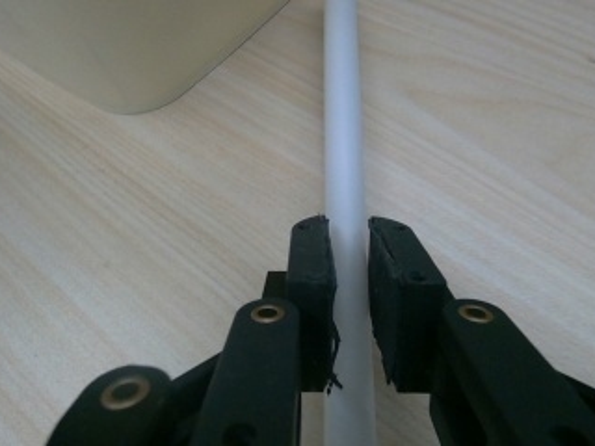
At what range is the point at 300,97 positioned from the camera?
156 mm

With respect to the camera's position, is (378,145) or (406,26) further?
(406,26)

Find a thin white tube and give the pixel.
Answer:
(343, 140)

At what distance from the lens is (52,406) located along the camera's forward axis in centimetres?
11.2

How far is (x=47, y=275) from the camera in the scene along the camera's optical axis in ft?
0.425

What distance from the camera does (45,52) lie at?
14.8 centimetres

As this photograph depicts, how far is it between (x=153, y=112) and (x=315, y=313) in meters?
0.119

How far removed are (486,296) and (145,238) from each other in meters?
0.107

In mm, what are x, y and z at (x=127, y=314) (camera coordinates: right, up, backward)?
(-50, -27, -122)

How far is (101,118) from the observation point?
0.159 metres

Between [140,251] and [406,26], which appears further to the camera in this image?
[406,26]

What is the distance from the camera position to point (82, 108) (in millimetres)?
162

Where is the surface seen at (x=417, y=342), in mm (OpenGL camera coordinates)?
(22, -22, -75)

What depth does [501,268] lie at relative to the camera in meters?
0.119

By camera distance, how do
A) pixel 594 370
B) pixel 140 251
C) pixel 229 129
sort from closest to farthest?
pixel 594 370 → pixel 140 251 → pixel 229 129

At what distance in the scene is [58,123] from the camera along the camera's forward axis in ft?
0.523

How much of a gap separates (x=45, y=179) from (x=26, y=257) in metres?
0.030

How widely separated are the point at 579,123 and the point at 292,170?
104mm
